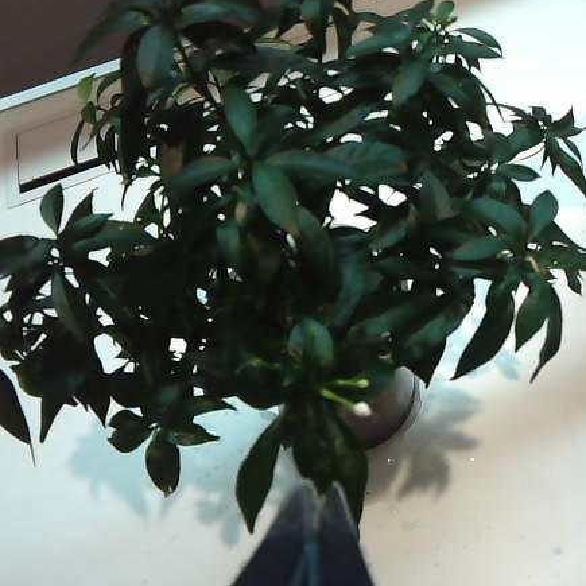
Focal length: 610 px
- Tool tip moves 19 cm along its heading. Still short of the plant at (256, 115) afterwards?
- No
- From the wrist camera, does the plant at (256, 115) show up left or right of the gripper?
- Looks like left.
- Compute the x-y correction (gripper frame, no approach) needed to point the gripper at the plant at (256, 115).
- It's 2.5 cm left and 3.3 cm up.
